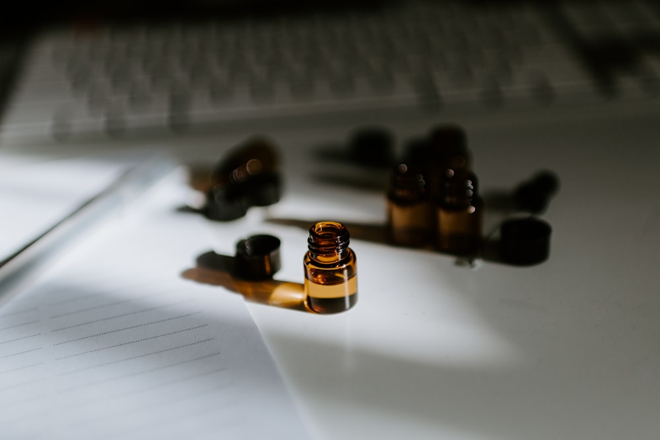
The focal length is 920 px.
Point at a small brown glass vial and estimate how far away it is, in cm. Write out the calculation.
Position in the image: (330, 269)
Edges: (328, 221), (332, 313)
Apparent size = sqrt((332 - 328)**2 + (313 - 221)**2) = 92 px
Physical size ~ 2.6 cm
Depth = focal length * physical size / apparent size = 920 * 2.6 / 92 = 26.0 cm
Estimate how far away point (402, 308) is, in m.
0.265
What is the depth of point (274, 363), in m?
0.244
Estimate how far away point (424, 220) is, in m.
0.298
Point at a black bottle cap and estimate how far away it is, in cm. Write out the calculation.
Position in the image: (525, 241)
Edges: (499, 247), (550, 235)
Apparent size = sqrt((550 - 499)**2 + (247 - 235)**2) = 52 px
Physical size ~ 1.6 cm
Depth = focal length * physical size / apparent size = 920 * 1.6 / 52 = 28.3 cm
